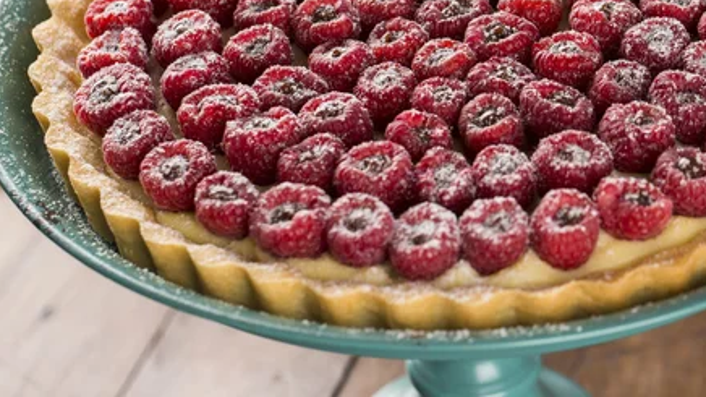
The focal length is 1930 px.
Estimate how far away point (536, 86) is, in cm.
56.7
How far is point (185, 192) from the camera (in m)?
0.56
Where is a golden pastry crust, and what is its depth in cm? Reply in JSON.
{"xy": [522, 282], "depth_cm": 53.4}
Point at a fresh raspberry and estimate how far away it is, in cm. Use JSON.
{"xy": [214, 110], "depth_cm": 56.8}
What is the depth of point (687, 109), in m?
0.56
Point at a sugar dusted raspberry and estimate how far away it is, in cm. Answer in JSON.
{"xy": [564, 229], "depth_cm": 52.9}
